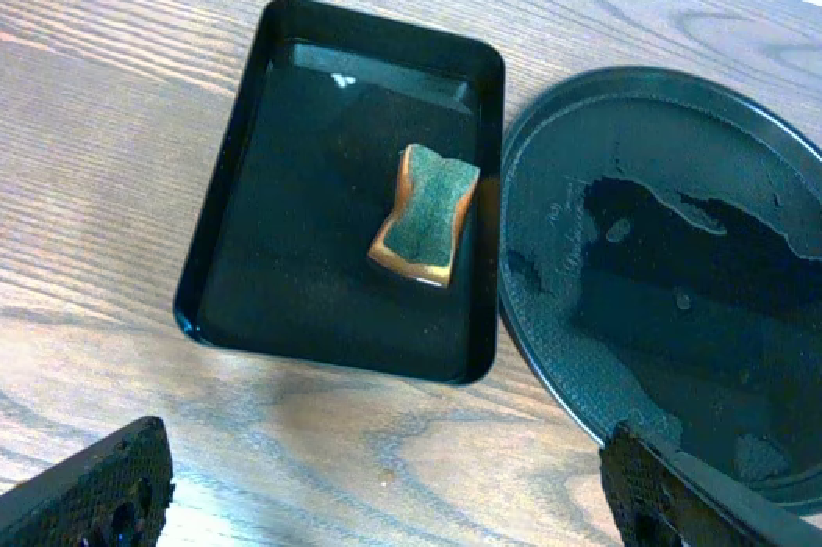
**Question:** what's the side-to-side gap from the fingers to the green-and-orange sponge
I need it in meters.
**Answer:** Right: 0.027 m

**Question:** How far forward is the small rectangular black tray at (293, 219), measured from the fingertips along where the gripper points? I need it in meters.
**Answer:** 0.256 m

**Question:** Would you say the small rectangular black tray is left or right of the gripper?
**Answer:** Left

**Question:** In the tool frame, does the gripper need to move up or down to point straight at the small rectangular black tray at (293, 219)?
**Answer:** Down

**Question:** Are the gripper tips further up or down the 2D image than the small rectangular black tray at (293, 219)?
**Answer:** Down

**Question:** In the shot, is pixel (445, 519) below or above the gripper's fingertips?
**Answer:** Below

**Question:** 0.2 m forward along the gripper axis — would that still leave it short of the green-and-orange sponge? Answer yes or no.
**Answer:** Yes

